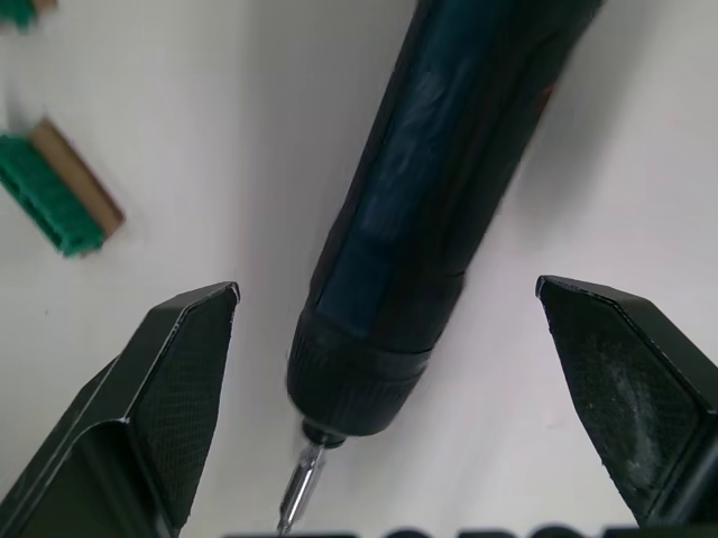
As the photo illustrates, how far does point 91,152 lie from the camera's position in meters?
0.156

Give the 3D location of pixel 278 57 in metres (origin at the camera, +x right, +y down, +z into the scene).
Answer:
(-0.023, -0.059, 0.125)

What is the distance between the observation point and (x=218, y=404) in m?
0.090

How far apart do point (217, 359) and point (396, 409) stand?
0.169 feet

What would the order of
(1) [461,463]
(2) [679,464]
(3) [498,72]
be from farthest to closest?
(1) [461,463] → (3) [498,72] → (2) [679,464]

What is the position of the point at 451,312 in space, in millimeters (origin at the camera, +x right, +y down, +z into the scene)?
(23, 12, 114)

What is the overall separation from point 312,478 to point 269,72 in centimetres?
11.9

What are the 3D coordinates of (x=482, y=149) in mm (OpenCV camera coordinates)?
(26, -24, 92)

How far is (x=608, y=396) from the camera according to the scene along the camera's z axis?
0.077m

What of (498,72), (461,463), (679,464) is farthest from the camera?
(461,463)

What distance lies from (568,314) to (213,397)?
74 mm

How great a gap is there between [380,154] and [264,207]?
0.190ft

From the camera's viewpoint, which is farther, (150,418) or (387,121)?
(387,121)

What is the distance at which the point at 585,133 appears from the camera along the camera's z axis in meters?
0.110

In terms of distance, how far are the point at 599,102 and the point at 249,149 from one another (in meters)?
0.099

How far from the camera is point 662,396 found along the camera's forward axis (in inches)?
2.51

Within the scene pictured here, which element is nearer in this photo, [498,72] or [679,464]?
[679,464]

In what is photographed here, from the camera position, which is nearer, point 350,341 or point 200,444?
point 200,444

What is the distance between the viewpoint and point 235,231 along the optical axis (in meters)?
0.149

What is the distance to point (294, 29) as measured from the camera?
0.121 meters

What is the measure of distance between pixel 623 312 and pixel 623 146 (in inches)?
2.22

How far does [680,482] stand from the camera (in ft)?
0.202

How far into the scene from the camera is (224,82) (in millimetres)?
133
